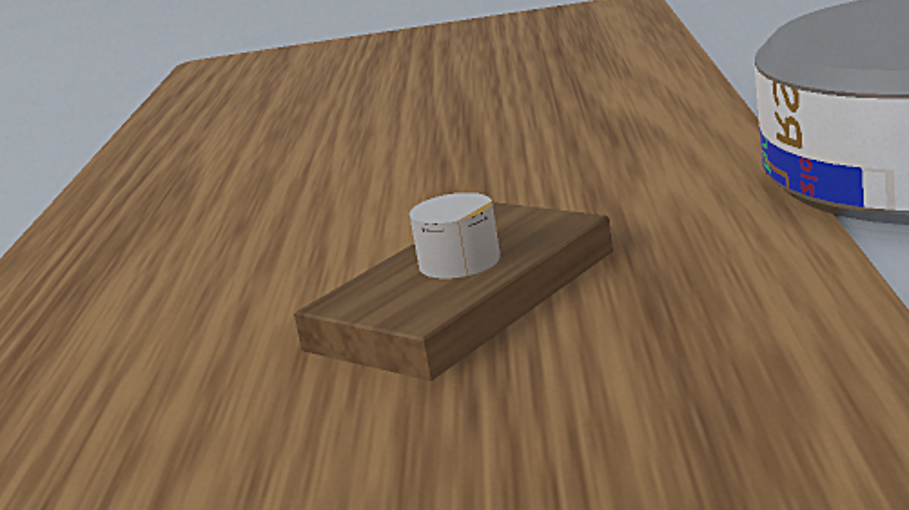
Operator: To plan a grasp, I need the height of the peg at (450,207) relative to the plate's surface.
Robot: 12 millimeters
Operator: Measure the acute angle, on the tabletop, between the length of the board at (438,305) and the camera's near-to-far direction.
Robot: 42 deg
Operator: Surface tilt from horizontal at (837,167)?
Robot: 90 deg
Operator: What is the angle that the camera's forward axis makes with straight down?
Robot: 69 deg
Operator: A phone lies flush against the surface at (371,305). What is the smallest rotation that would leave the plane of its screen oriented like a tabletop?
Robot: 0 deg
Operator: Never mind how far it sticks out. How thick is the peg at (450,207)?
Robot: 18 millimeters
